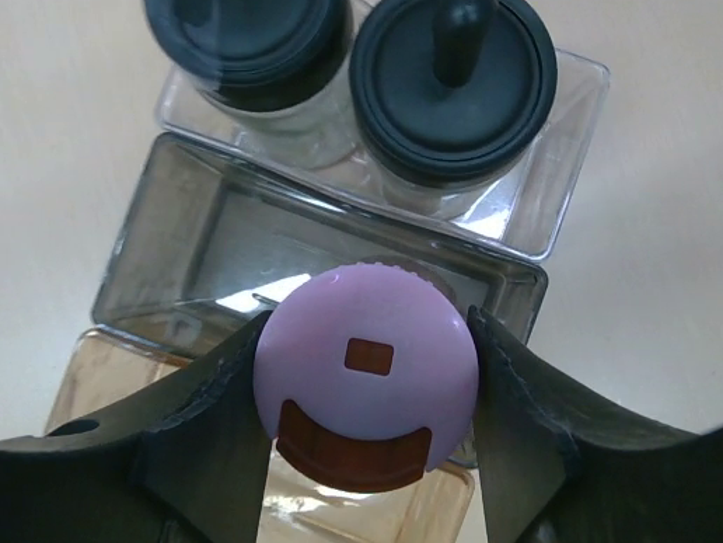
- point-to-point distance the pink cap at pixel (367,366)–point (584,392) (inches): 1.7
- the pink cap at pixel (367,366) distance to camera (inches): 4.5
- closest to lens, point (716,101) or point (545,430): point (545,430)
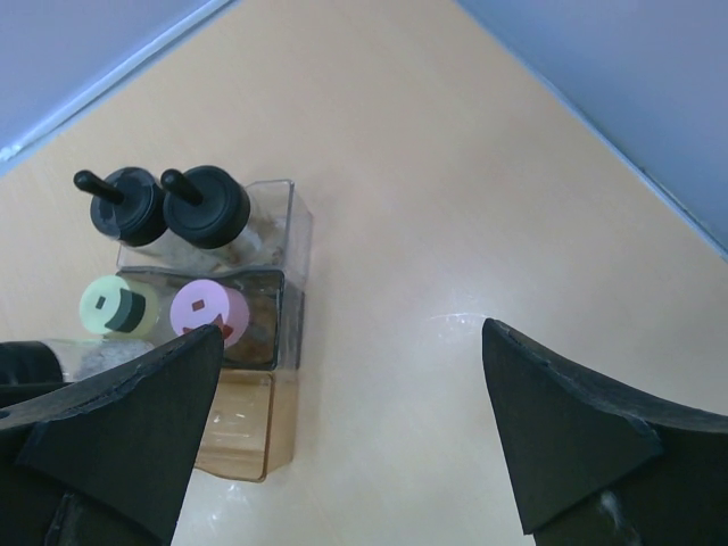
- point-to-point distance point (104,267)–the box at pixel (233,427) (inches): 9.0
- the box at pixel (233,427) distance to camera (inches): 15.8
- closest to lens, point (256,173) or point (526,220): point (526,220)
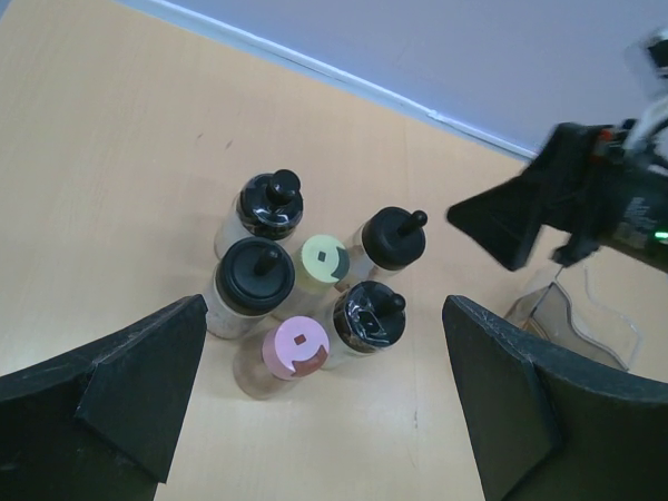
- point-to-point distance the pink cap at pixel (294,347)–point (360,189) (inches): 11.3
- point (360,189) distance to camera (inches): 22.5
- closest to lens, the pink cap at pixel (294,347) or point (225,61): pink cap at pixel (294,347)
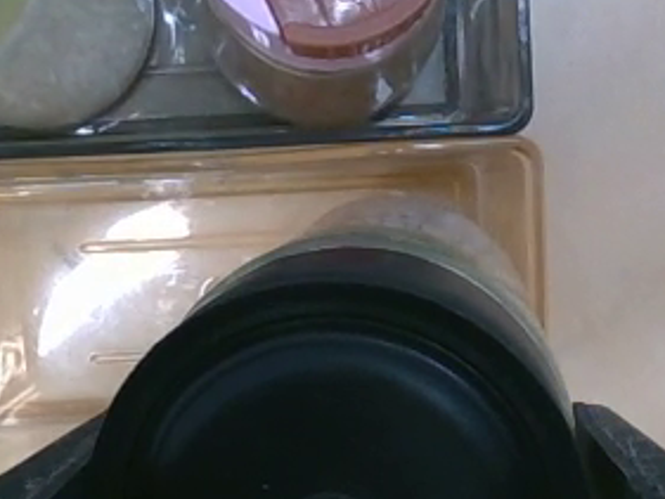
- point-to-point distance point (495,365)–the black-capped bottle at pixel (349,424) (inches): 0.7
- the black-capped bottle at pixel (349,424) distance to camera (inches): 4.1
- closest to lens, point (495,365) or point (573,147): point (495,365)
